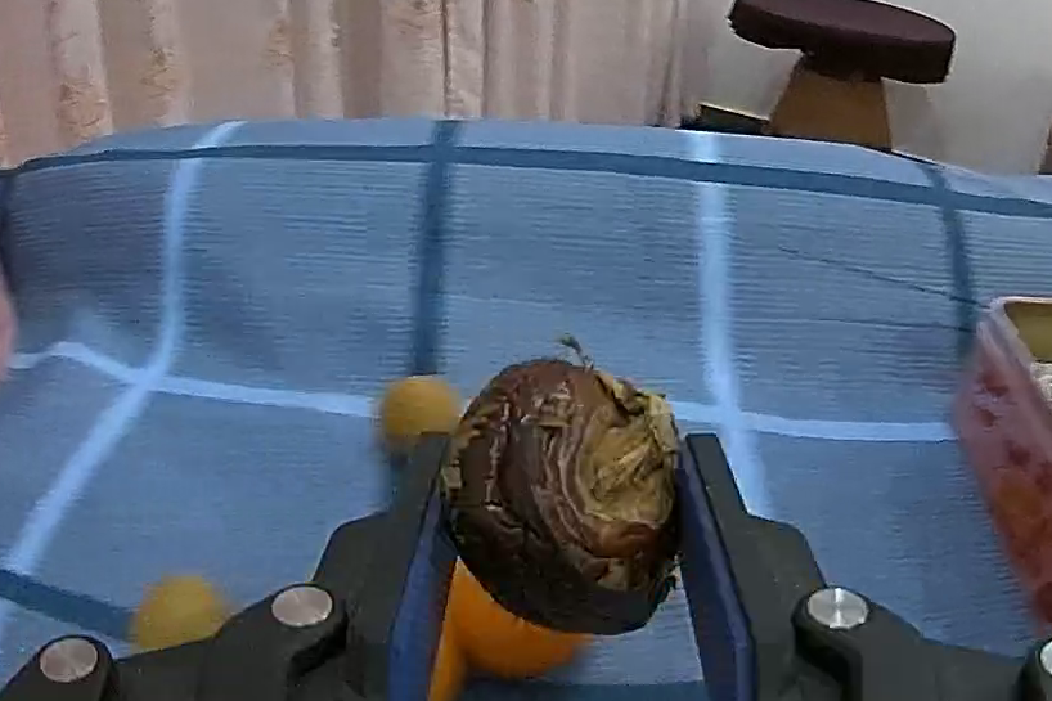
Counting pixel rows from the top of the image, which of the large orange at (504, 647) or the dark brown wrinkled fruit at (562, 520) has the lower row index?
the dark brown wrinkled fruit
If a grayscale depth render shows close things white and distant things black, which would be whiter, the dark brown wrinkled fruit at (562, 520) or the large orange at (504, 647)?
the dark brown wrinkled fruit
